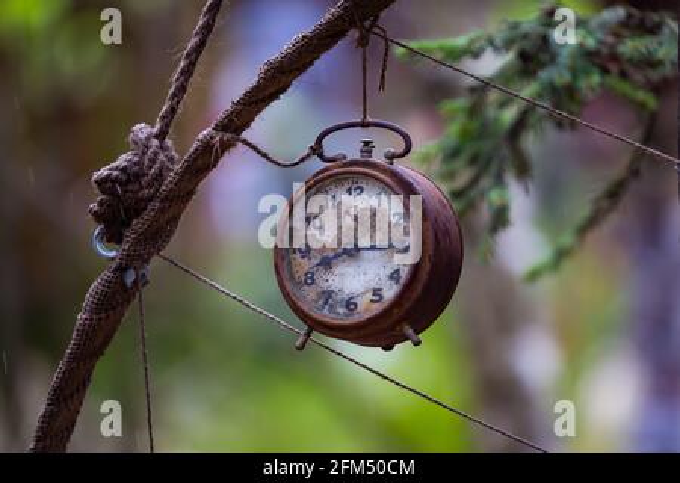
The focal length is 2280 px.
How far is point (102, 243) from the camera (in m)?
1.432
